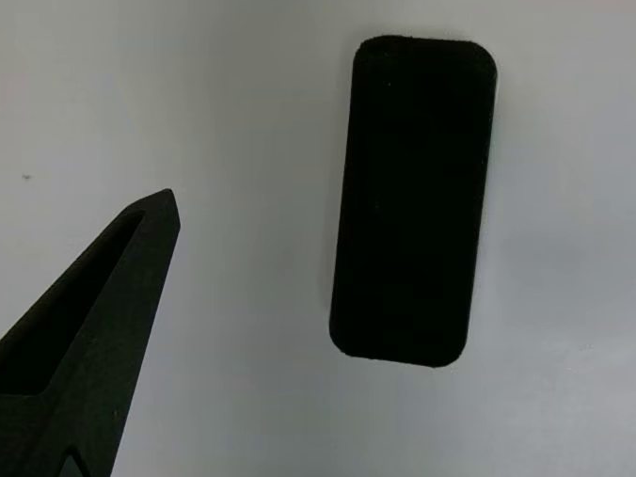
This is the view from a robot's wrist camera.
Quick one: depth of pixel [180, 447] (meters)? Just the number.
0.300

how far away is pixel [0, 444] from the camera in this shot
Use meters. Just the number.
0.069

Distance of pixel [203, 208] from the lens (meters)? Just the number.
0.287

Where along the depth axis is pixel [519, 426], counting from the camera (meters)? Just the number.
0.261

Under 0.1 metres from the camera, pixel [229, 60]?
no

How far is pixel [519, 426] to pixel [229, 60] (meters)? Just the number.
0.208

How much distance separates the camera from pixel [298, 371] (meters)? Just the number.
0.284

